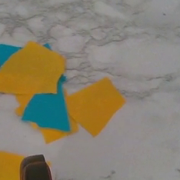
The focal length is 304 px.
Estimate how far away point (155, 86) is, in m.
0.330
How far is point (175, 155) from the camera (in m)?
0.299
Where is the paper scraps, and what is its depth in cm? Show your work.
Location: (31, 71)
Edge pixels: (0, 68), (64, 68)
Size in pixels = 64 - 0 = 64 px
Actual size ~ 6.7 cm
Distance = focal length * actual size / size in pixels = 304 * 6.7 / 64 = 31.8 cm
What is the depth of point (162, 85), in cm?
33.2
